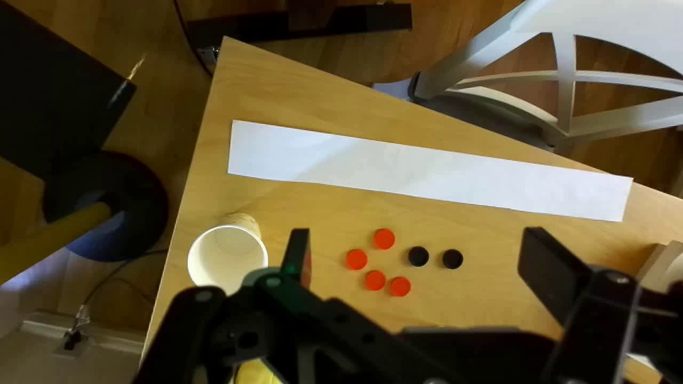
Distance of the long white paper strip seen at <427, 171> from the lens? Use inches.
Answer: 22.8 in
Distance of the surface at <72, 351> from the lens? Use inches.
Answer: 47.2 in
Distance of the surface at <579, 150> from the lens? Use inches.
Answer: 56.3 in
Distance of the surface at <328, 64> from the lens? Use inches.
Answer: 51.3 in
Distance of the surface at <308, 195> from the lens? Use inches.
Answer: 22.3 in
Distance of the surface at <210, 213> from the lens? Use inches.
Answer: 21.8 in
